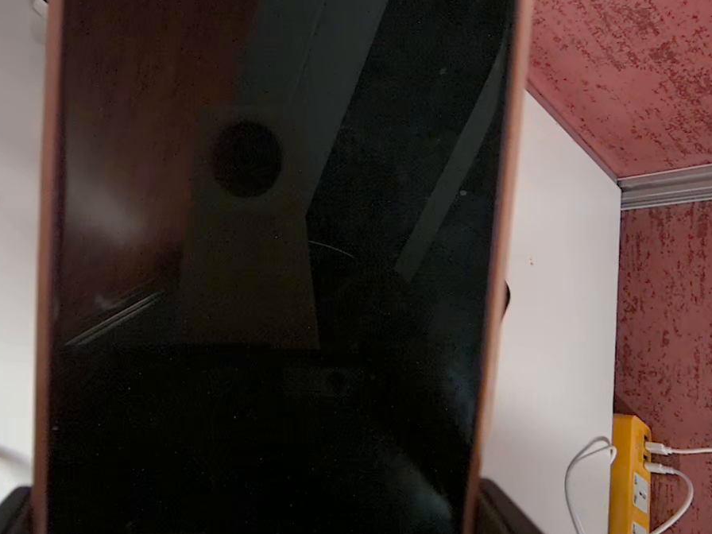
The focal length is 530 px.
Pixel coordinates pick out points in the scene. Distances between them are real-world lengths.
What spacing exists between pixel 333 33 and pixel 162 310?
4.8cm

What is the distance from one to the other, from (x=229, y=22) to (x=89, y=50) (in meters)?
0.021

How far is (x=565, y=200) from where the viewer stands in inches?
27.23

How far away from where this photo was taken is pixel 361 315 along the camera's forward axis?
0.090 meters

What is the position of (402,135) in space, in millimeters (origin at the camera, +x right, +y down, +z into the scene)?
(7, -19, 85)

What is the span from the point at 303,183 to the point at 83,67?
0.037m

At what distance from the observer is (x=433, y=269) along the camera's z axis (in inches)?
3.55

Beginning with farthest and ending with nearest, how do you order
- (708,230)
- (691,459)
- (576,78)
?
(708,230)
(691,459)
(576,78)

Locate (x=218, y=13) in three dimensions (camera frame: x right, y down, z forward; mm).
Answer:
(-21, -36, 75)

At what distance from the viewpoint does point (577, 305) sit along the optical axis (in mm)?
694

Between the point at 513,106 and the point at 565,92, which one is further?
the point at 565,92

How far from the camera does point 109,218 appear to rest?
76 millimetres

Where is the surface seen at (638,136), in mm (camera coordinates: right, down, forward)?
(353, -163, 760)

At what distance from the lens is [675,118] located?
28.21 inches

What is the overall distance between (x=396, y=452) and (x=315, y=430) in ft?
0.045

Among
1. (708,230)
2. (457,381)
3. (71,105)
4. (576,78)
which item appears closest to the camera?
(71,105)

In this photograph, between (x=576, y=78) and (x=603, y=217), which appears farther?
(x=603, y=217)

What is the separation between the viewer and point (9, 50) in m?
0.241

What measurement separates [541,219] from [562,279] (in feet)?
0.234

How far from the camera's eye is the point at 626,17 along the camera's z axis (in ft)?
1.897

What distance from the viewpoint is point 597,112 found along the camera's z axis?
2.394 ft

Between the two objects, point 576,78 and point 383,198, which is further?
point 576,78

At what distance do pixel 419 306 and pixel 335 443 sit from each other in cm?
2.5
